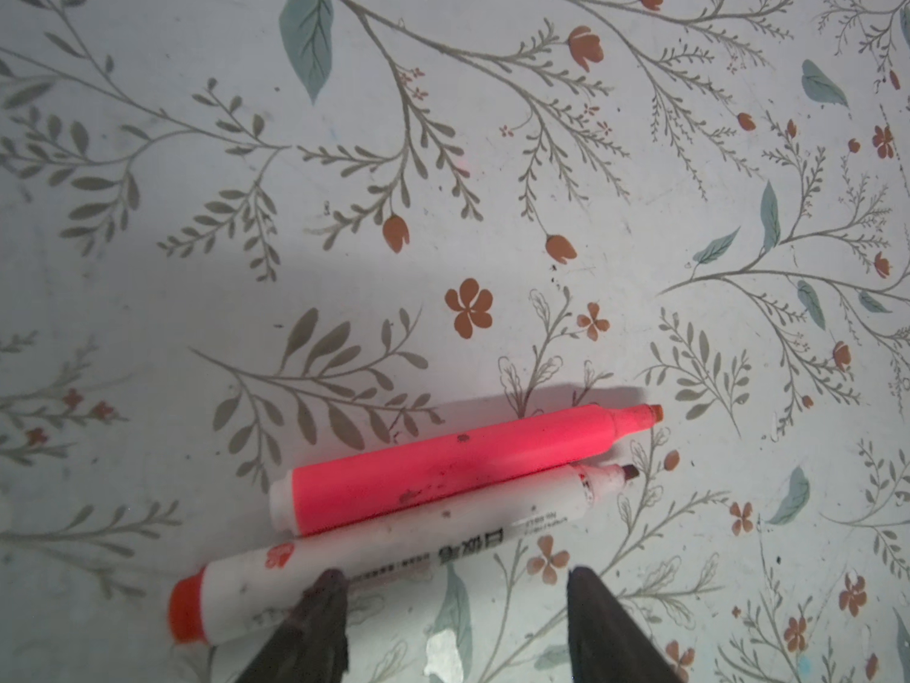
1. Passing an item from the spot of the red cap at (187, 631) to the spot of the pink pen at (340, 492), which image direction does it move: left or right?
right
2. If the gripper must avoid moving toward the red cap at (187, 631), should it shift right or left in the camera image?
right
